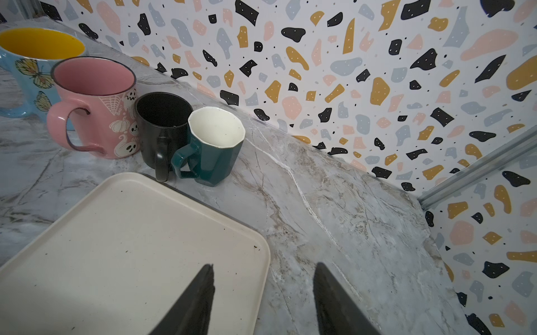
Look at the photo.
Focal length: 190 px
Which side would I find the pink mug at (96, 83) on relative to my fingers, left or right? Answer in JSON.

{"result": "left"}

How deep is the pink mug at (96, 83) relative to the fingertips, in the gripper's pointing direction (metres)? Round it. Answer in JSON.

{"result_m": 0.25}

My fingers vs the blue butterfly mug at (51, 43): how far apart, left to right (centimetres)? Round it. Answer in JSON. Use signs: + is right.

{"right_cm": -32}

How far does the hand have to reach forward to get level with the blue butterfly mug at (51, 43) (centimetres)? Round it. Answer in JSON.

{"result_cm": 27}

